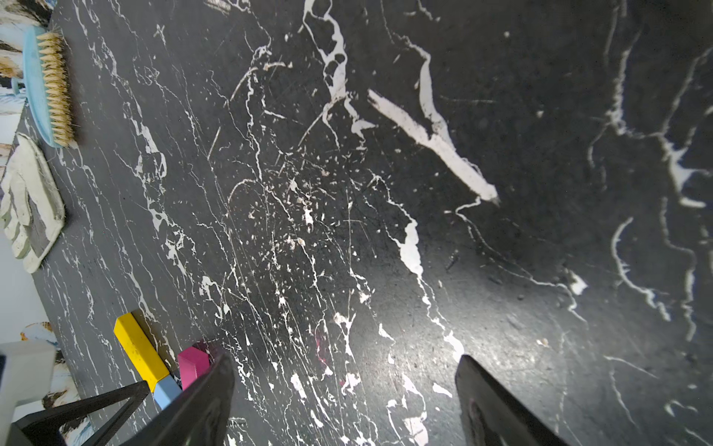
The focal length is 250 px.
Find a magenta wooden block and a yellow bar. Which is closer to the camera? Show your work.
Magenta wooden block: pixel (194, 364), depth ≈ 23.6 cm
Yellow bar: pixel (145, 358), depth ≈ 28.6 cm
Depths: 23.6 < 28.6
Closer: magenta wooden block
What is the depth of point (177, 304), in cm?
25.8
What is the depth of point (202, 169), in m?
0.204
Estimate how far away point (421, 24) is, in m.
0.117
